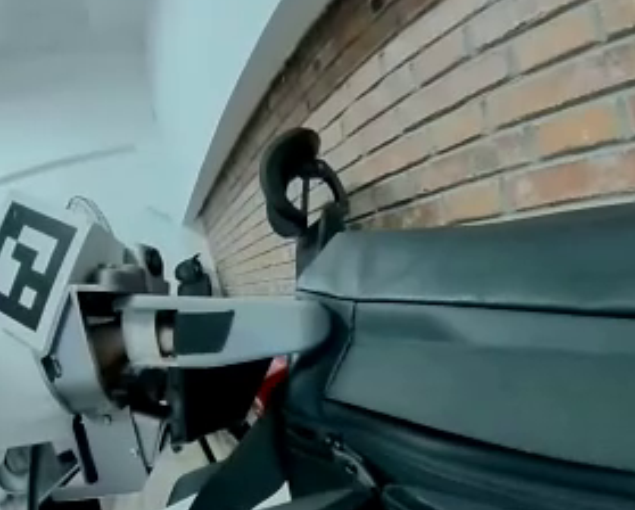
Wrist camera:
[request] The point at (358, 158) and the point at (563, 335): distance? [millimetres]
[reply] 694
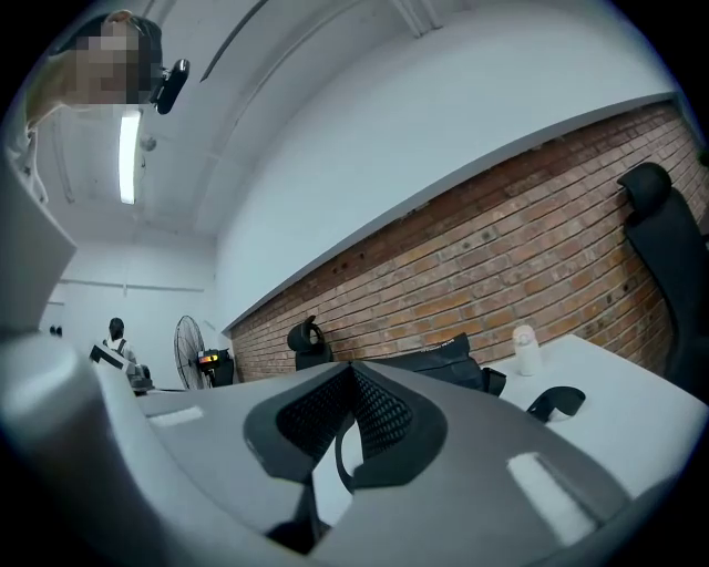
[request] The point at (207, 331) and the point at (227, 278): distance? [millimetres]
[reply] 965
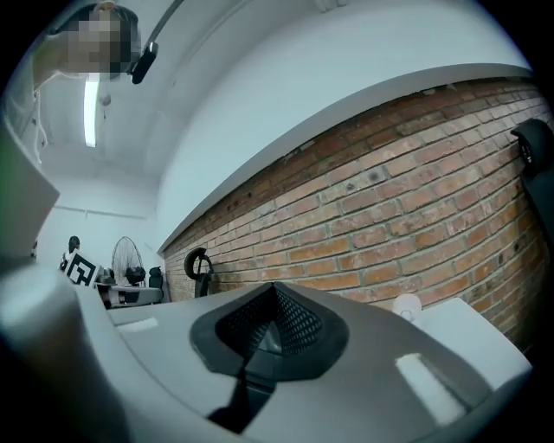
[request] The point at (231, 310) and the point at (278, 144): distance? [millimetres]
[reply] 514
